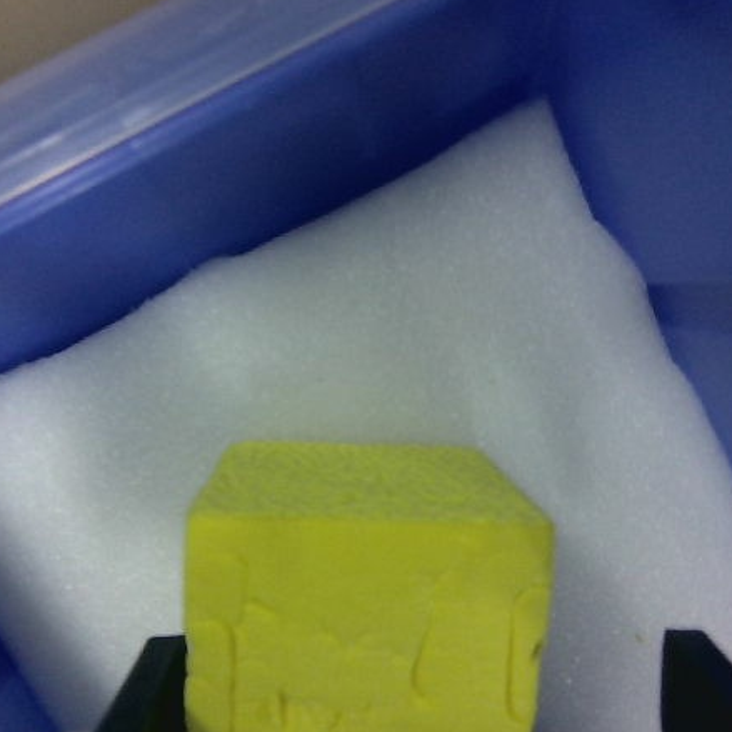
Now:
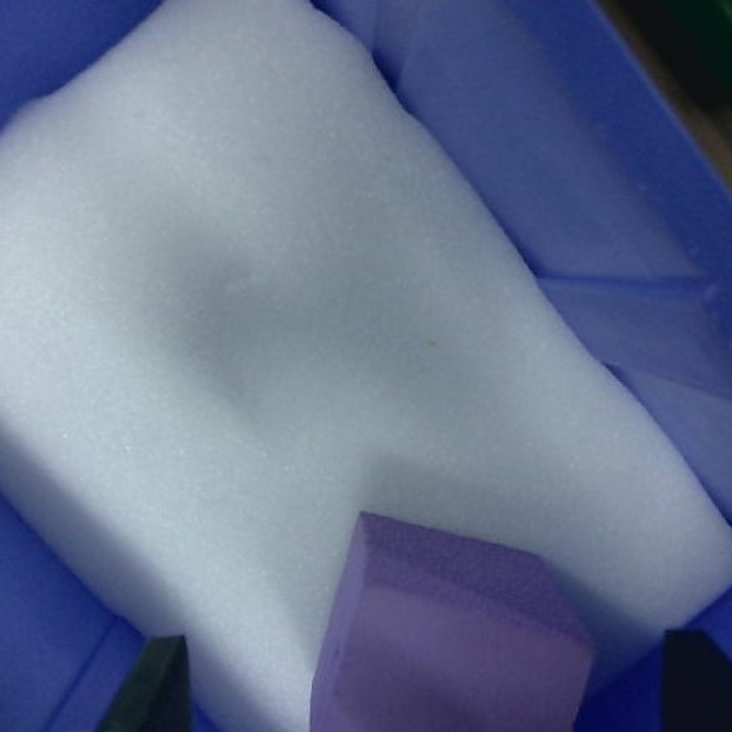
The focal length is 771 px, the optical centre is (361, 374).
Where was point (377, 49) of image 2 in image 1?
[675, 295]
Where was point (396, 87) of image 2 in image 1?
[667, 327]
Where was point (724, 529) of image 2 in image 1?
out of view
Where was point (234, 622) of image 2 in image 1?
out of view
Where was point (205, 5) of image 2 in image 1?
[460, 185]
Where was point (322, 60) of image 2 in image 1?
[587, 281]
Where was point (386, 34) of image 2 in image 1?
[718, 298]
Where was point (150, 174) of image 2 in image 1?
[343, 374]
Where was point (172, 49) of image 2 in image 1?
[406, 229]
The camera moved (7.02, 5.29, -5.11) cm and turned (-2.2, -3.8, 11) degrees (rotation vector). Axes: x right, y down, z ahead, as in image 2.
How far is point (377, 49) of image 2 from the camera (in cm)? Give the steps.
Match in image 1: (675, 295)
Lens distortion: small
Corrected for the turn = (675, 295) rotated by (2.2, 3.8, -11) degrees = (713, 197)
Parallax in x = 713 - 377 = 336 px
Pixels from centre = 713 - 361 = 352 px
Depth = (focal length * move right - pixels from centre * move ahead) / parallax = (771 * 7.02 - 352 * (-5.11)) / 336 = (5412.42 - (-1798.72)) / 336 = 7211.14 / 336 = 21.5 cm
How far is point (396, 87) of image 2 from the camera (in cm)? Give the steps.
Match in image 1: (667, 327)
Lens distortion: small
Corrected for the turn = (667, 327) rotated by (2.2, 3.8, -11) degrees = (711, 231)
Parallax in x = 711 - 396 = 315 px
Pixels from centre = 711 - 361 = 350 px
Depth = (focal length * move right - pixels from centre * move ahead) / parallax = (771 * 7.02 - 350 * (-5.11)) / 315 = (5412.42 - (-1788.5)) / 315 = 7200.92 / 315 = 22.9 cm
